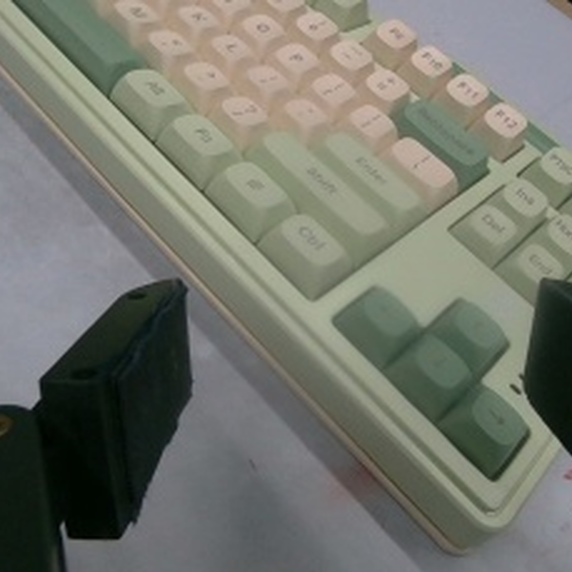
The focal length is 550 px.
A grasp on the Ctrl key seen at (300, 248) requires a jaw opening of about 2 centimetres.
